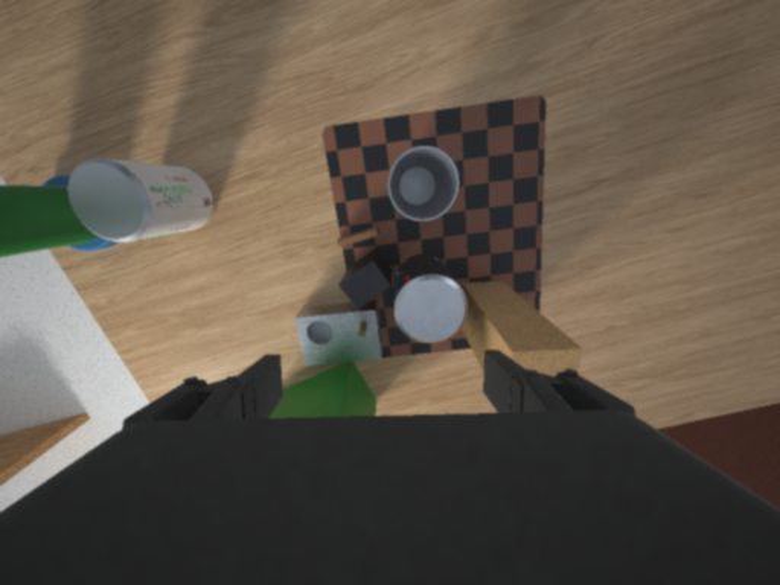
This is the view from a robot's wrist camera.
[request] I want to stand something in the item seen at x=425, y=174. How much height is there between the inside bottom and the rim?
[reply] about 7.9 cm
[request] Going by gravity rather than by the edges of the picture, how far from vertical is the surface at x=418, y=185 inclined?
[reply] about 90°
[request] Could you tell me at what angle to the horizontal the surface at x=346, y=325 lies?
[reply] about 0°
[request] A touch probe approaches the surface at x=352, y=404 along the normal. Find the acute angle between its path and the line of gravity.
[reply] about 90°
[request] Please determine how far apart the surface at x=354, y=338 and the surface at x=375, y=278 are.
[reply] about 10.9 cm
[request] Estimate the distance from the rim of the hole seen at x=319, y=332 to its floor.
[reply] about 1.5 cm
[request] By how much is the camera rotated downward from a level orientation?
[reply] about 72°
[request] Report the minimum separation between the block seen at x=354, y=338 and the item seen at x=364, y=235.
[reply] about 8.1 cm
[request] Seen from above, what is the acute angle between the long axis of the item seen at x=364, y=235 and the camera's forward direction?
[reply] about 71°
